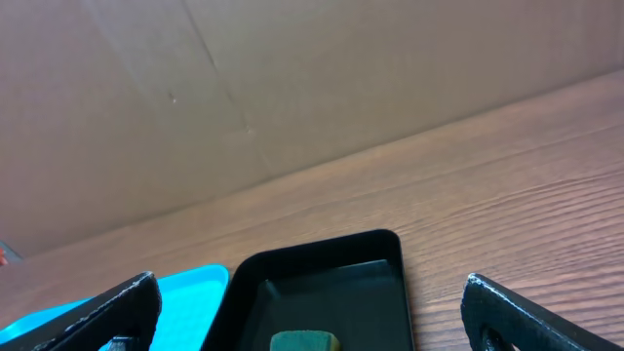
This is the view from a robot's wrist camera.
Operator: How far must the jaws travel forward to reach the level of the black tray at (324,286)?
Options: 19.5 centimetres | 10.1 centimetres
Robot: 19.5 centimetres
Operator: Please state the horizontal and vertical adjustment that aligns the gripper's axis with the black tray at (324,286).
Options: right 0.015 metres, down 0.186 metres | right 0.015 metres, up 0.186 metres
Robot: right 0.015 metres, down 0.186 metres
